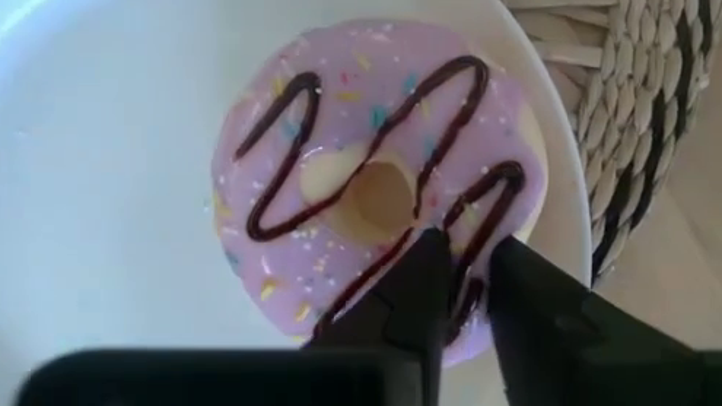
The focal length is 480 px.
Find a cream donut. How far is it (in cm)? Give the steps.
Location: (379, 146)
Opposite edges: (215, 154), (538, 212)
Apparent span = sqrt((538 - 215)^2 + (212 - 154)^2) = 328 px
Real span ≈ 7.4 cm
Distance from the camera = focal length * real span / apparent span = 480 * 7.4 / 328 = 10.8 cm
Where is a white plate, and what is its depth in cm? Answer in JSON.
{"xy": [130, 10], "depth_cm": 13.8}
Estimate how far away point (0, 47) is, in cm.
13.5
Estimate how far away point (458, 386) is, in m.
0.128
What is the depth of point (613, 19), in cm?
14.2
